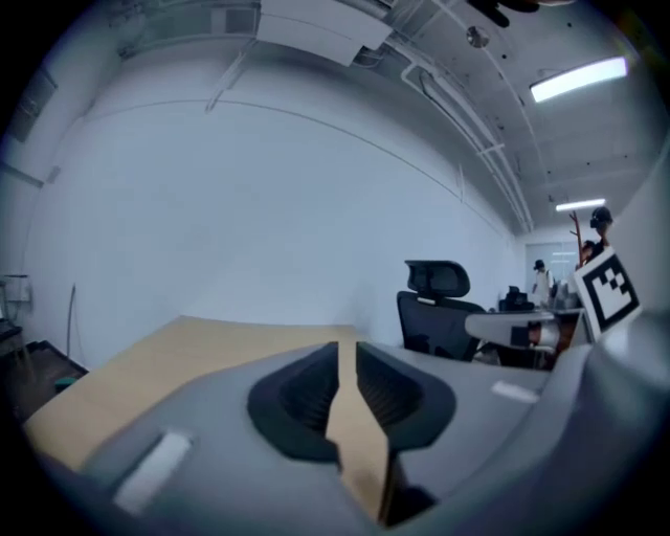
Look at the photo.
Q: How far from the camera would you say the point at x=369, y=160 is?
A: 1046 millimeters.
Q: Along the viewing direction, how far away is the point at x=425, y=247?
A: 1257 millimeters.
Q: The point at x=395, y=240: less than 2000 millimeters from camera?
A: Yes.
